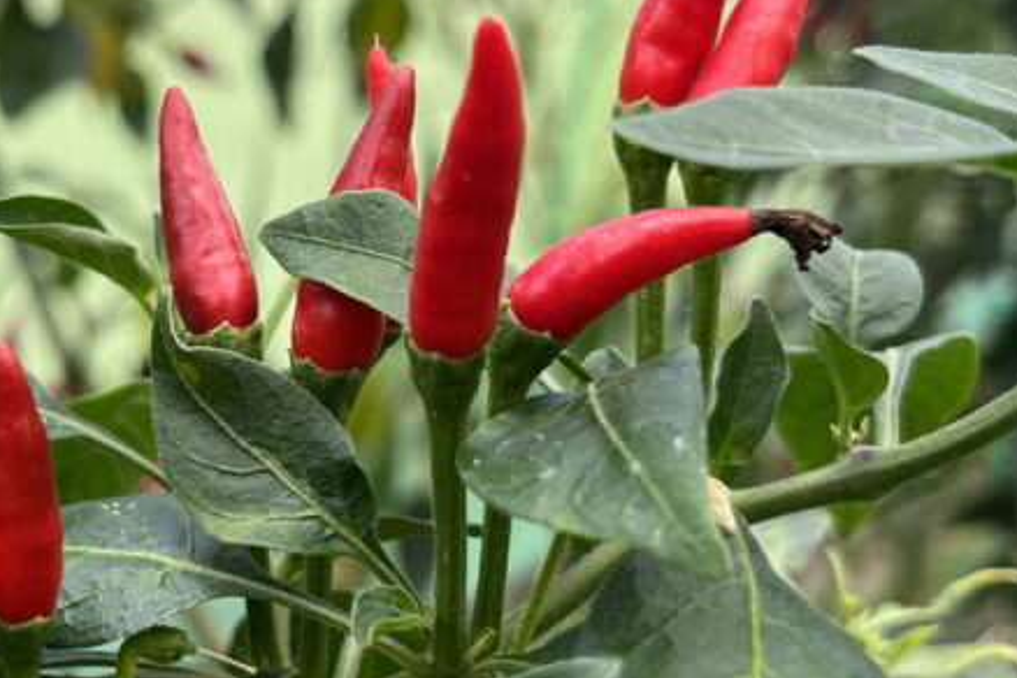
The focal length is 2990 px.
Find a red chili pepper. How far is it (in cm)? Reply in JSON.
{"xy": [470, 207], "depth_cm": 25.9}
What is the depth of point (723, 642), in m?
0.26
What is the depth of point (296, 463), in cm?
27.8
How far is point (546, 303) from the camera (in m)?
0.27
